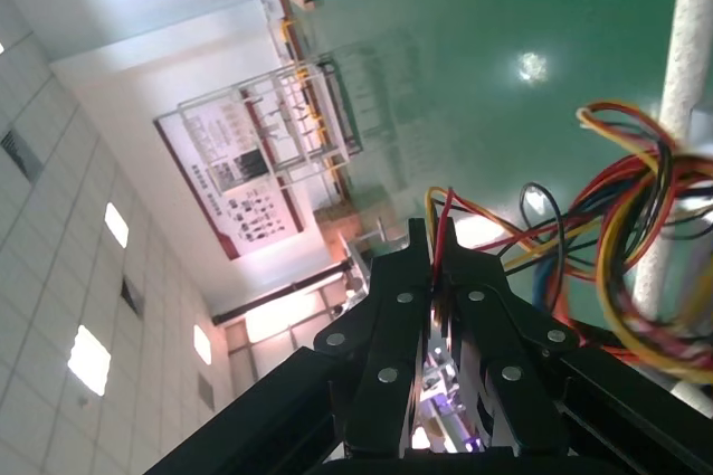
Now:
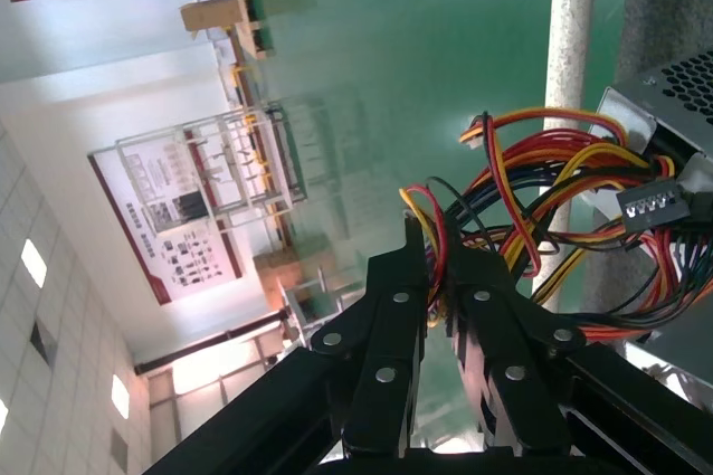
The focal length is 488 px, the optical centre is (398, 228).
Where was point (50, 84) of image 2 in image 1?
[114, 53]
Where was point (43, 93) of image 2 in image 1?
[108, 62]
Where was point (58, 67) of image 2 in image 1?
[120, 36]
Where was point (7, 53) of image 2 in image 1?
[72, 25]
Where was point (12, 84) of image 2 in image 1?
[80, 56]
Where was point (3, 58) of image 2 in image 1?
[70, 31]
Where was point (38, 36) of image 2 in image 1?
[98, 6]
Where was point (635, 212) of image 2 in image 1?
moved
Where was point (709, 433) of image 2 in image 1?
on the gripper
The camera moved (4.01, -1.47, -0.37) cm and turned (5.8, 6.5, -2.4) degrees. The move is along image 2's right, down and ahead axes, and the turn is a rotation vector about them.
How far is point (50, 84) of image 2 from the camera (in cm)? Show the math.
In image 1: (114, 53)
Lens distortion: small
Without the rotation = (114, 53) rotated by (-5.8, -6.5, 2.4) degrees = (53, 83)
Disparity in x = 53 - 50 = 3 px, too small to triangulate
Depth by eye ~ 596.7 cm
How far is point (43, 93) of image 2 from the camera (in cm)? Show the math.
In image 1: (108, 62)
Lens distortion: small
Without the rotation = (108, 62) rotated by (-5.8, -6.5, 2.4) degrees = (45, 91)
Disparity in x = 45 - 43 = 2 px, too small to triangulate
Depth by eye ~ 598.9 cm
